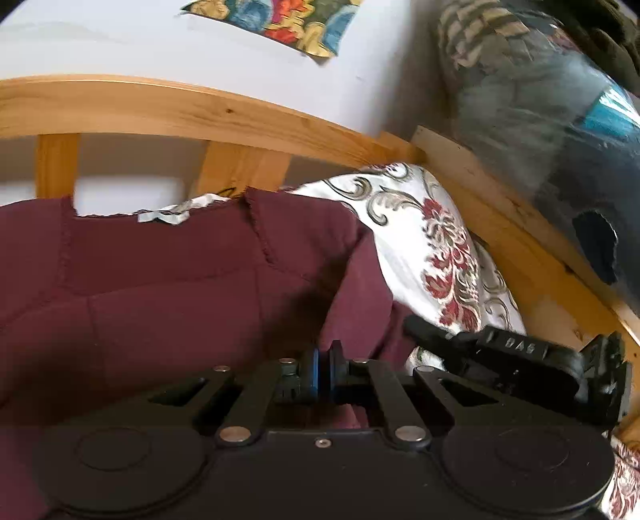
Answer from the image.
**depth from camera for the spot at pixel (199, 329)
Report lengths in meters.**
0.193

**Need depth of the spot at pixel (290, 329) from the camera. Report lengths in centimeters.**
22.9

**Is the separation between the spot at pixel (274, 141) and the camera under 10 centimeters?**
No.

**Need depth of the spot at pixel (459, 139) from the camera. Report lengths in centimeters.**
46.9

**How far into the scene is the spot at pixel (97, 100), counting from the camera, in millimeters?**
175

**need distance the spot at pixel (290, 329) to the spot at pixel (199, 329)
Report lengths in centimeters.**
7.1

